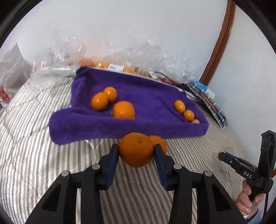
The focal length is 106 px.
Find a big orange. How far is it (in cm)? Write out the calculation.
Position in the image: (136, 149)
Edges: (118, 150), (153, 150)
Apparent size = 153 - 118 = 35 px
True size ≈ 3.7 cm
Distance = focal length * true size / apparent size = 106 * 3.7 / 35 = 11.2 cm
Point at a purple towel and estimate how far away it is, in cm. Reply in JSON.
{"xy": [146, 96], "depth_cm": 30.7}
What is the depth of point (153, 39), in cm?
39.2
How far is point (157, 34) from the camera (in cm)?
37.9
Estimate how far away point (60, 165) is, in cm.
10.2
